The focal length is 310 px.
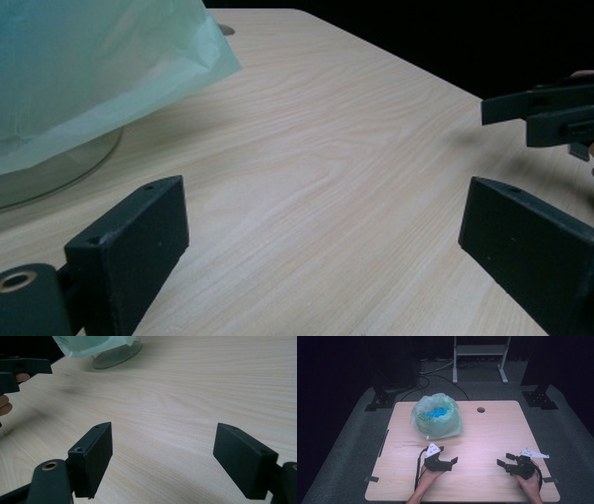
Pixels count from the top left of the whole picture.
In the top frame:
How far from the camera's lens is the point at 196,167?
8.14 inches

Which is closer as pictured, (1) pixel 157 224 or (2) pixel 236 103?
(1) pixel 157 224

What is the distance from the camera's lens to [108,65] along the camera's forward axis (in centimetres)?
15.6

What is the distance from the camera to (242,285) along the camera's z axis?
0.498ft

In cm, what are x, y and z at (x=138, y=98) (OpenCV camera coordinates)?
(-8.9, -3.9, 16.9)

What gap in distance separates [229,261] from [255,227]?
0.027 meters

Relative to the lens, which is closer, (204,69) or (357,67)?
(204,69)

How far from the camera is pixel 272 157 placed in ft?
0.766

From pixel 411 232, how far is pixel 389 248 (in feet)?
0.081

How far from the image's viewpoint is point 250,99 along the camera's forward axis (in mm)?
291

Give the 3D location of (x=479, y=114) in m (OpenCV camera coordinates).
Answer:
(0.240, -0.071, 0.396)

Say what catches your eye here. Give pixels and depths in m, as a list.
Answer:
- bag (84,69): 0.148 m

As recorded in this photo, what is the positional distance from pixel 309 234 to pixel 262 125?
0.117 m

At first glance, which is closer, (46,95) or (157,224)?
(157,224)

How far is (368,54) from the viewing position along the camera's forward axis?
48.4cm

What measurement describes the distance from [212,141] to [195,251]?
0.321 ft

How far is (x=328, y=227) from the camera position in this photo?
0.192 meters

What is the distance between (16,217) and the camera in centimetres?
15.2
